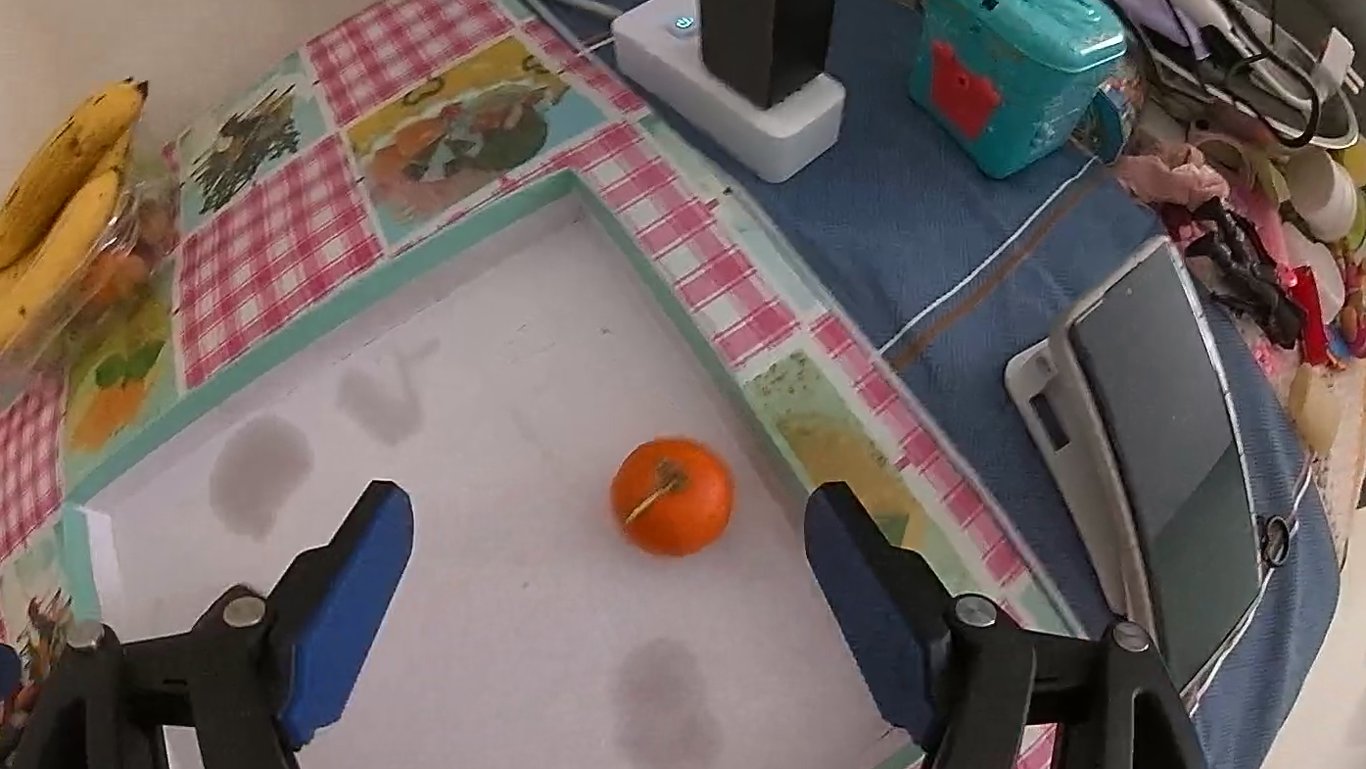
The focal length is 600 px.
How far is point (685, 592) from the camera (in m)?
0.178
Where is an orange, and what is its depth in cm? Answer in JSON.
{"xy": [673, 497], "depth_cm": 16.2}
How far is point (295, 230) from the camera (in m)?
0.272
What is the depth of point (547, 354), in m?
0.219
